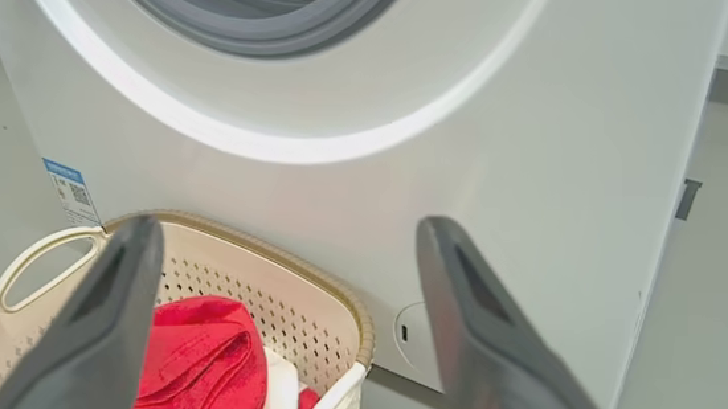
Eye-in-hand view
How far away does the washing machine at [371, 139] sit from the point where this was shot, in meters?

0.458 meters

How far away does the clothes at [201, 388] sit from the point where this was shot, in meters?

0.475 meters

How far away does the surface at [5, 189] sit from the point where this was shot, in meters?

0.963 meters

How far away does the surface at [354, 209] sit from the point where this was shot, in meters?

0.490 meters

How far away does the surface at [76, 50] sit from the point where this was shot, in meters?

0.520 meters

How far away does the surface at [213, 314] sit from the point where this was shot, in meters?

0.530 meters

